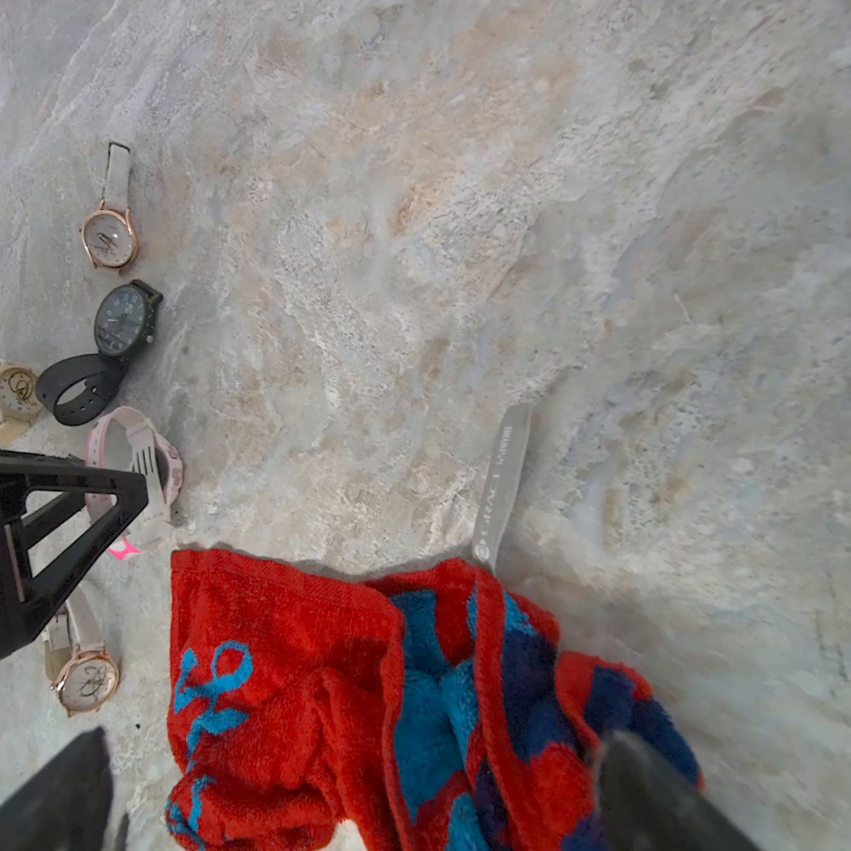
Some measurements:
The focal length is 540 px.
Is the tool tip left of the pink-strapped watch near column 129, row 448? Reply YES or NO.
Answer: NO.
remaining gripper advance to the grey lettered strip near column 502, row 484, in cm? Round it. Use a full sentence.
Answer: For the fingertips to be even with the grey lettered strip near column 502, row 484, the arm must advance 11 centimetres.
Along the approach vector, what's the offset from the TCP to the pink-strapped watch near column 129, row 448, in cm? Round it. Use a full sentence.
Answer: The approach-axis offset between the TCP and the pink-strapped watch near column 129, row 448 is 21 centimetres.
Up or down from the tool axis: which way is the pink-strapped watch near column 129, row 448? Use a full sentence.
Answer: In the gripper frame, pointing straight at the pink-strapped watch near column 129, row 448 requires the gripper to move down.
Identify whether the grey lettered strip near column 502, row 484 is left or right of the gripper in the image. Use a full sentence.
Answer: Relative to the gripper, the grey lettered strip near column 502, row 484 is on the right.
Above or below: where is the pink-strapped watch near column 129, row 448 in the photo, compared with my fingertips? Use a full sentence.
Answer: The pink-strapped watch near column 129, row 448 appears above the fingertips in the photo.
